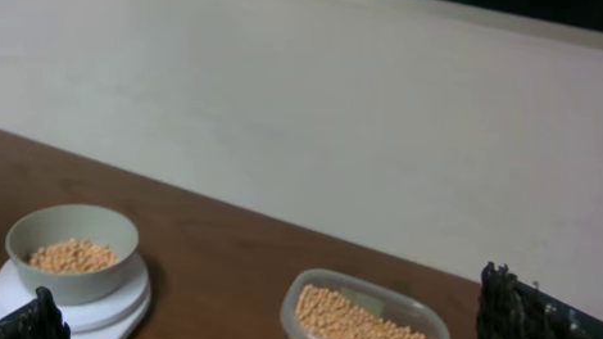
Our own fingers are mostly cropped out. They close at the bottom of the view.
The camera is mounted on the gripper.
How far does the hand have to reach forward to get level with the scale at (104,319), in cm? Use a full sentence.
In the gripper's forward direction, the gap from the tips to the scale at (104,319) measures 22cm.
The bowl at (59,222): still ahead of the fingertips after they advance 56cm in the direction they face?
No.
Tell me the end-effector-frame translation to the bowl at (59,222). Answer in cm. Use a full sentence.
The TCP reaches the bowl at (59,222) after a tool-frame translation of 21cm left, 16cm down and 31cm forward.
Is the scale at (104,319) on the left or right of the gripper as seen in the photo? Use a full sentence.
To line up with the scale at (104,319), the gripper must shift left.
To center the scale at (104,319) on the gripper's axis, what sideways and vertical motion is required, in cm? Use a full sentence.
In the gripper's own frame, pointing the fingers straight at the scale at (104,319) calls for a shift of 14cm left and 21cm down.
